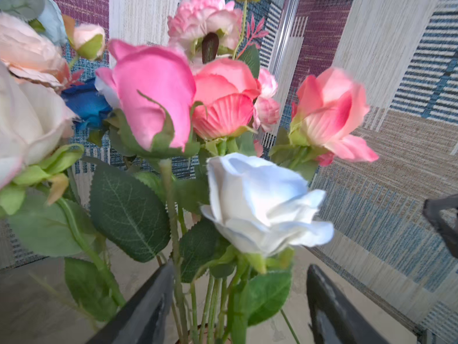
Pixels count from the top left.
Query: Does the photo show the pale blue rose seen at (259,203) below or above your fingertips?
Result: In the photo, the pale blue rose seen at (259,203) is above the fingertips.
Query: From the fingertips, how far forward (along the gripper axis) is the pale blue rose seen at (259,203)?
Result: About 15 millimeters along the axis.
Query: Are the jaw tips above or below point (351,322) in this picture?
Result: The jaw tips appear above point (351,322) in the picture.
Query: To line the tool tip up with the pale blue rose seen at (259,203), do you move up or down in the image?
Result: Nudge it up.
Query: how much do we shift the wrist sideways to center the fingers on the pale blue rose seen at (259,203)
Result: Maybe 10 millimeters right.
